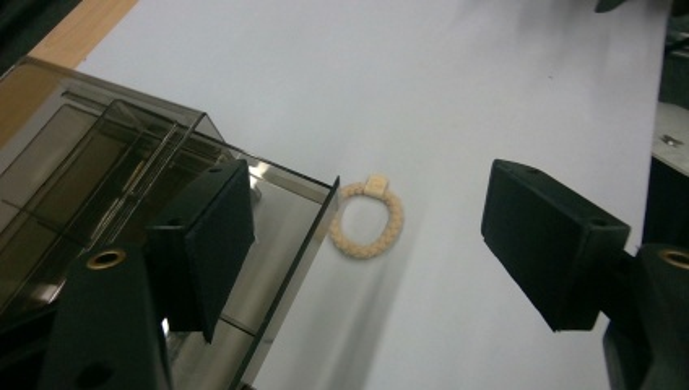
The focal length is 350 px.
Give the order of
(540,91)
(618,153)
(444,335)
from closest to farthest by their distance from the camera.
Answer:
(444,335) → (618,153) → (540,91)

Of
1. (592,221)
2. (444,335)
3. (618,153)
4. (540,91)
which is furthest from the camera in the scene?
(540,91)

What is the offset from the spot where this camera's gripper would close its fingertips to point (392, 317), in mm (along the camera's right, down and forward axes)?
(21, 78, 118)

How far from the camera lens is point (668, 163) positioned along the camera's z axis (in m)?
0.298

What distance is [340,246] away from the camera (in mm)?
248

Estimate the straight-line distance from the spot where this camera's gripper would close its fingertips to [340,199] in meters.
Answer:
0.152

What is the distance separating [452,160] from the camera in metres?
0.275

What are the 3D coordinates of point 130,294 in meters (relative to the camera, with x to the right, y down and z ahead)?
(-0.037, 0.017, 0.061)

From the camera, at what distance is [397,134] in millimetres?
289

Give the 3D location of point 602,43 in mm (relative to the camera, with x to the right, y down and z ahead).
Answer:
(229, -135, 311)

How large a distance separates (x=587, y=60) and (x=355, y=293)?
0.282 m

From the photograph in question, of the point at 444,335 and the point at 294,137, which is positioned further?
the point at 294,137

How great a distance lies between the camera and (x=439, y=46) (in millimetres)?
325

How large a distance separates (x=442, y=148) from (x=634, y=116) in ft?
0.508

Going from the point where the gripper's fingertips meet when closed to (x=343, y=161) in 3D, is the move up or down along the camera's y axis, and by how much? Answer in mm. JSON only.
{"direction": "up", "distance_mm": 29}

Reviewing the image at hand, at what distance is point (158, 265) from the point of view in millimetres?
72

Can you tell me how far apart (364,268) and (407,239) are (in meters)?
0.037

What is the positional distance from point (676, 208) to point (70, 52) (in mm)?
579

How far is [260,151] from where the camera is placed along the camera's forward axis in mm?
292

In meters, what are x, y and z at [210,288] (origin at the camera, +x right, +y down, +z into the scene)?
(-0.030, 0.021, 0.079)

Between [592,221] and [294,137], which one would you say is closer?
[592,221]

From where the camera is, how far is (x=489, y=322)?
0.224m

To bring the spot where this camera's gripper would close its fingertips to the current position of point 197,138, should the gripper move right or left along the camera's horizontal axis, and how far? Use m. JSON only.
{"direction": "left", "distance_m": 0.086}

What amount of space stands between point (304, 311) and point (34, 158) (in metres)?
0.203

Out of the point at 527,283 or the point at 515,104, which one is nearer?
the point at 527,283

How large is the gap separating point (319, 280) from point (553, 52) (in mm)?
283

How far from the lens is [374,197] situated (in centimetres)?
26.4
